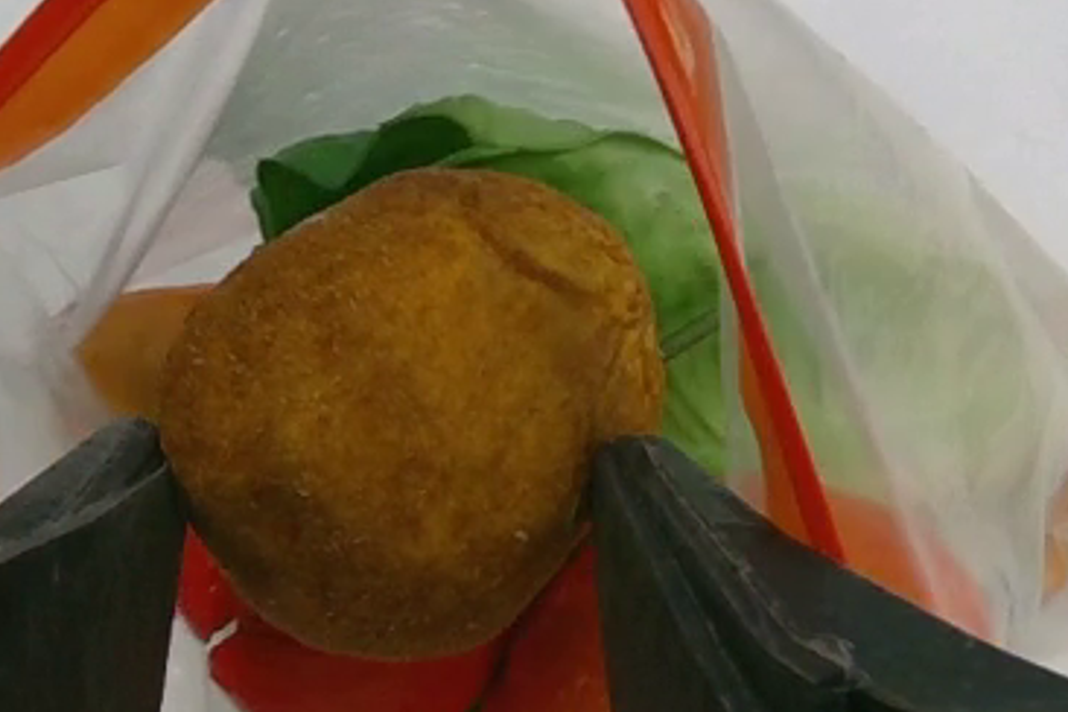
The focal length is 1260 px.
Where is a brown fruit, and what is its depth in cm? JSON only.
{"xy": [412, 363], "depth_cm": 13.0}
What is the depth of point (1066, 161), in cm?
36.7
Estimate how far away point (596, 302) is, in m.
0.138
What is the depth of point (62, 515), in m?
0.111
